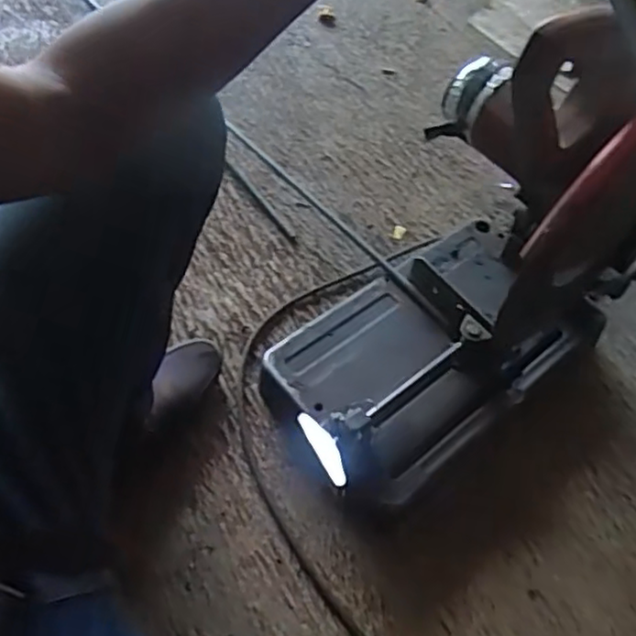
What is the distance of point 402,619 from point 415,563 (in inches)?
2.46

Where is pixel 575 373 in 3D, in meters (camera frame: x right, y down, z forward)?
(0.385, 0.080, 1.011)

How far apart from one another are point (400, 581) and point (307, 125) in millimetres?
809

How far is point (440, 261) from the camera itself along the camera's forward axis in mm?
1008

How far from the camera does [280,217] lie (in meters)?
1.121

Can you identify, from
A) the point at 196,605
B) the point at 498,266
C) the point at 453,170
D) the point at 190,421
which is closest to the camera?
the point at 196,605

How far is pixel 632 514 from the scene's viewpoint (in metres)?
0.900

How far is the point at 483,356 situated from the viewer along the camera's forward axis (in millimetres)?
900

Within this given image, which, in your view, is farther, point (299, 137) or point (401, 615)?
point (299, 137)

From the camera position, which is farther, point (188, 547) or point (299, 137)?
point (299, 137)

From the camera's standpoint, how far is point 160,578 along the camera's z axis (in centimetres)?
78.0

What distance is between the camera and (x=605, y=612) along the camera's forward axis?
32.59 inches

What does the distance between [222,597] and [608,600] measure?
453 mm

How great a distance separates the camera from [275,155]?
1197 mm

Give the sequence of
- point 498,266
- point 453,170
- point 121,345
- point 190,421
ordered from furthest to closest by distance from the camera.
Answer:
1. point 453,170
2. point 498,266
3. point 190,421
4. point 121,345

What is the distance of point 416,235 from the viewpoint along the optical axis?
3.681 ft

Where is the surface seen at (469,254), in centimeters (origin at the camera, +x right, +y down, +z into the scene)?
(23.4, -10.0, 102.2)

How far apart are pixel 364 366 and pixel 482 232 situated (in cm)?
33.6

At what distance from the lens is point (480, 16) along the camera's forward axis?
1538 mm

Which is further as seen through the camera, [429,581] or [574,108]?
[429,581]

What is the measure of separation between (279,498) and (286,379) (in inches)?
5.58

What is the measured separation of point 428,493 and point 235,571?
24.9cm

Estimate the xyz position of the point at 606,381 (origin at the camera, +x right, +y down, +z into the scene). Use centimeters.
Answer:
(42.8, 9.1, 100.6)
